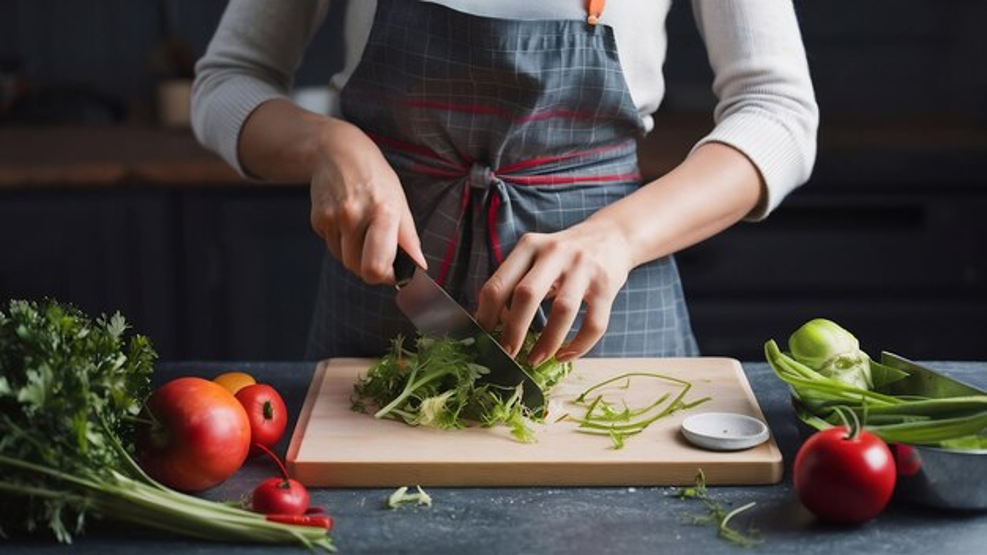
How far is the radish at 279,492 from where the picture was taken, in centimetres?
About 148.7 cm.
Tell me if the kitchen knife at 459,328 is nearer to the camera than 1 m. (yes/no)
No.
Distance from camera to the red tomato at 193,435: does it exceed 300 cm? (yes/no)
No.
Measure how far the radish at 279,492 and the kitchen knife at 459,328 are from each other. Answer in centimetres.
About 27.3 cm.
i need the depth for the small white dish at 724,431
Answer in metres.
About 1.632 m.
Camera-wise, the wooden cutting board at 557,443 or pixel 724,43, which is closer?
The wooden cutting board at 557,443.
